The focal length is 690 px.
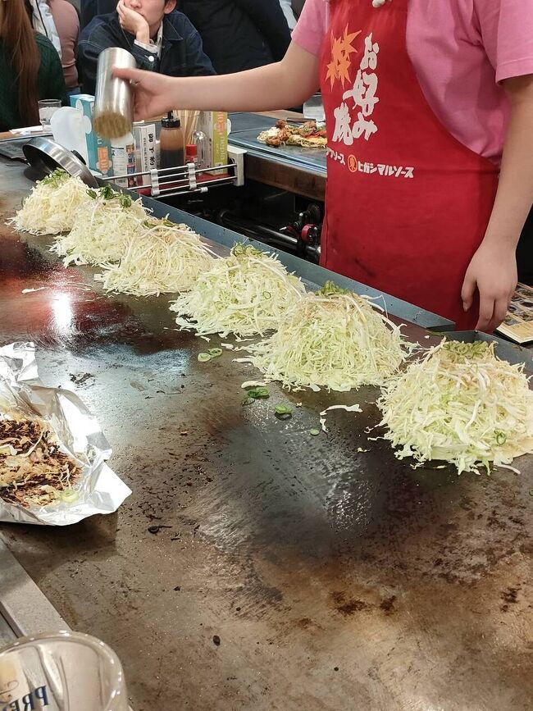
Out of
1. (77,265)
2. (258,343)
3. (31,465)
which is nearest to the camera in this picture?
(31,465)

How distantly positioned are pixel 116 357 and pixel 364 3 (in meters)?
1.55

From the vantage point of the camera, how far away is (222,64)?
296 inches

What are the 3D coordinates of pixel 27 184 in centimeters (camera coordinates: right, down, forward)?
(-143, -102, 414)

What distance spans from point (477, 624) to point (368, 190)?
6.08ft

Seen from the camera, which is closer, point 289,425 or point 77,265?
point 289,425

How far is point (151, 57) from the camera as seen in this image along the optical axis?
6188 millimetres

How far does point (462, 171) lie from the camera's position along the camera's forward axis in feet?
8.18

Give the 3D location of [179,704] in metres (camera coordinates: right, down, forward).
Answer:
(-0.14, 0.55, 1.09)

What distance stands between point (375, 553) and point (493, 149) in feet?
5.44

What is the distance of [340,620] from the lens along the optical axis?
1.24 metres

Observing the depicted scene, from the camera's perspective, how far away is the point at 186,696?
1.10 metres

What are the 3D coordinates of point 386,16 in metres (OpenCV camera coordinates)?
(0.42, -1.18, 2.41)

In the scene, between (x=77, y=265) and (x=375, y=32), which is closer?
(x=375, y=32)

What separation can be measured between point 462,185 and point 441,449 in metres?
1.20

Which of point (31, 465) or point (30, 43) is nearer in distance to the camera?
point (31, 465)

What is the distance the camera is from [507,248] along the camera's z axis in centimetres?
218

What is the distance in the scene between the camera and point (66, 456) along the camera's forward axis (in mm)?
1633

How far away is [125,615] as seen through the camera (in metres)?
1.26

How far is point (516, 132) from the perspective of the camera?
2.12 meters

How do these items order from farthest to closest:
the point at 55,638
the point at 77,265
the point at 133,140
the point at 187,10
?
the point at 187,10
the point at 133,140
the point at 77,265
the point at 55,638

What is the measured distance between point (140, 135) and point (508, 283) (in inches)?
94.7

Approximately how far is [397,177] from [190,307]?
92 cm
